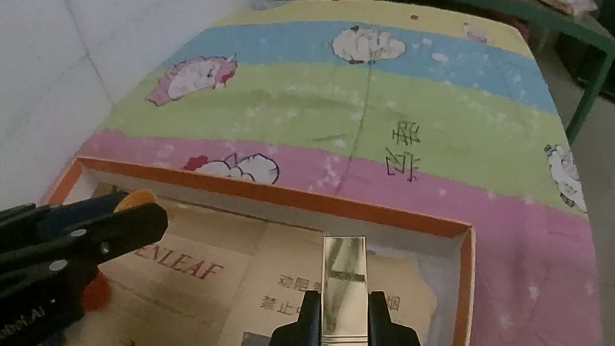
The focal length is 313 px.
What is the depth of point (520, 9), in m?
0.47
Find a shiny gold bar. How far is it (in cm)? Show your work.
Pixel: (345, 303)
Edge pixels: (322, 309), (368, 309)
Size in pixels = 368 − 322 = 46 px
True size ≈ 1.7 cm
Distance from the camera = focal length × true size / size in pixels = 313 × 1.7 / 46 = 11.6 cm
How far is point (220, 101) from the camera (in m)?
0.26
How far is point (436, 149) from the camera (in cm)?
21.8
